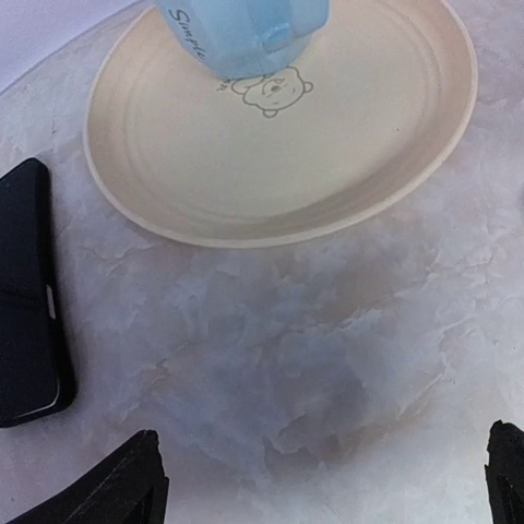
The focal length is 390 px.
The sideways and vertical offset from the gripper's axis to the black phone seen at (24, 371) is 15.0cm left and 2.8cm down.
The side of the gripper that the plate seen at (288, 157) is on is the left.
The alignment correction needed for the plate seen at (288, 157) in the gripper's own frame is 1.5cm left and 5.4cm up.
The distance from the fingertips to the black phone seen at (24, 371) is 16.0cm.
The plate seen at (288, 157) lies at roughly 17.3cm from the camera.
